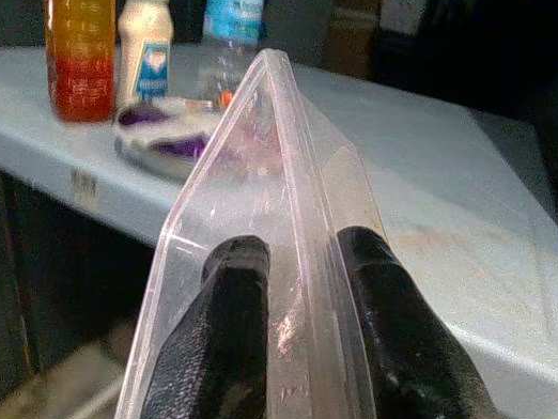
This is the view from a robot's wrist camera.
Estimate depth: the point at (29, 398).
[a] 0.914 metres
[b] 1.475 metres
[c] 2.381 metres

[a] 0.914 metres

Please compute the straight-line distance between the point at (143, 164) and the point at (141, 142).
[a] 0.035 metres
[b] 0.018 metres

[b] 0.018 metres

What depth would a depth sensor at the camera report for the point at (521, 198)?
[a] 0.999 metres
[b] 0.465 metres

[b] 0.465 metres

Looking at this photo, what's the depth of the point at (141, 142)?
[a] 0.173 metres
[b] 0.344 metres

[b] 0.344 metres

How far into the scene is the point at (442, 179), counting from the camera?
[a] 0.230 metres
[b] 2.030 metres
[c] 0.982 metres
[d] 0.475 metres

[d] 0.475 metres

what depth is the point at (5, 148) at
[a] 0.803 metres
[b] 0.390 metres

[b] 0.390 metres

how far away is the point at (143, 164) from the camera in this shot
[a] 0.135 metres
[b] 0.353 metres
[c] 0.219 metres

[b] 0.353 metres

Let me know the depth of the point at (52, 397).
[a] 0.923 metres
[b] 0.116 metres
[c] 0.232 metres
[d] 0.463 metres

[a] 0.923 metres

